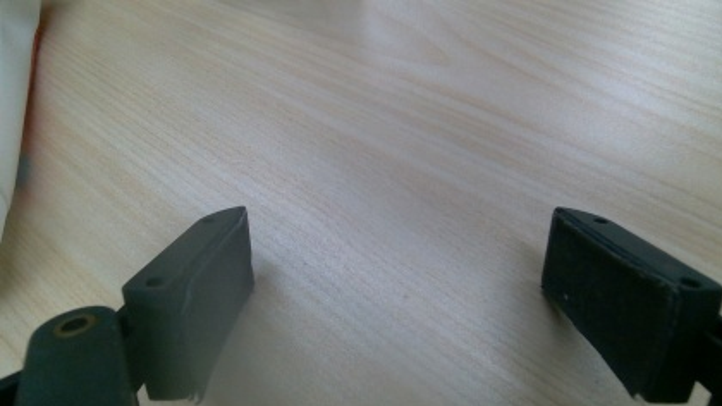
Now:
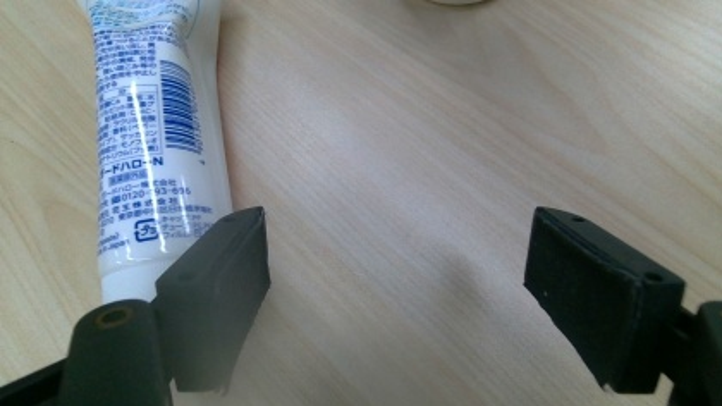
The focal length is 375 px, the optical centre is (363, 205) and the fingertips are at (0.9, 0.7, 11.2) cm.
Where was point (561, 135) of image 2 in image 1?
[403, 55]
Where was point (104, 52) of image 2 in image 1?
out of view
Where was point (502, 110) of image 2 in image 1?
[342, 43]
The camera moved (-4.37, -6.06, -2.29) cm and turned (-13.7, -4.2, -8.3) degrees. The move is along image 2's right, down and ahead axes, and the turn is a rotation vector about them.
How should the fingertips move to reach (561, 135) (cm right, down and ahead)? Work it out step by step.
In image 1: (403, 55)
Lens distortion: small
Without the rotation = (403, 55) rotated by (13.7, 4.2, 8.3) degrees = (470, -54)
Shift in y = -54 - 135 = -189 px
Pixels from centre = -54 - 205 = -259 px
Depth = (focal length × move down - pixels from centre × move ahead) / shift = (375 × (-6.06) - (-259) × (-2.29)) / (-189) = (-2272.5 - 593.11) / (-189) = -2865.61 / (-189) = 15.2 cm
Right of the camera = (x - centre x) × depth / focal length = (561 - 363) × 15.2 / 375 = 8.0 cm
Down from the camera = (y - centre y) × depth / focal length = (135 - 205) × 15.2 / 375 = -2.8 cm
From the fingertips = (right, down, depth) - fingertips = (8.0, -2.8, 15.2) - (0.9, 0.7, 11.2) = (7.1, -3.5, 4.0) cm
If I closed now, would that point be between the fingertips? no
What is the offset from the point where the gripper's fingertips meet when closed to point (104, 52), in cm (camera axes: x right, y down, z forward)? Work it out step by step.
In image 1: out of view, so can't triangulate
Depth ≈ 11.8 cm
Right of the camera ≈ -8.3 cm
Down from the camera ≈ -4.9 cm
From the fingertips = (right, down, depth) - fingertips = (-8.3, -4.9, 11.8) - (0.9, 0.7, 11.2) = (-9.2, -5.6, 0.6) cm
If I closed now, would that point be between the fingertips? no
